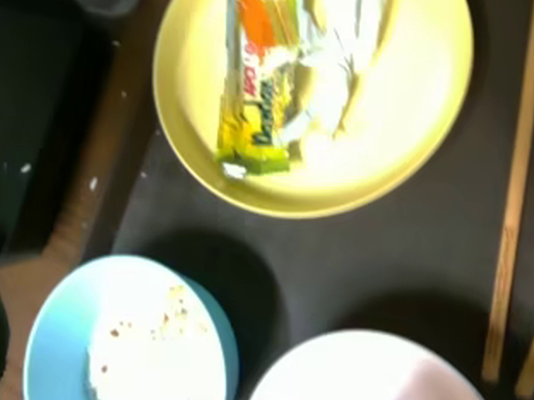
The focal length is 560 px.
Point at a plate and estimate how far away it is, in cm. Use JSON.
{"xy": [411, 88], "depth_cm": 30.4}
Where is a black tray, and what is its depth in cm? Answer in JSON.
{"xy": [384, 265], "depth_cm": 29.3}
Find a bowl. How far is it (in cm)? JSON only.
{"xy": [118, 284], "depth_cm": 31.5}
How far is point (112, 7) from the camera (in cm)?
38.5
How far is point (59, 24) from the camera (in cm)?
39.9
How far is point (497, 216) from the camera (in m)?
0.279
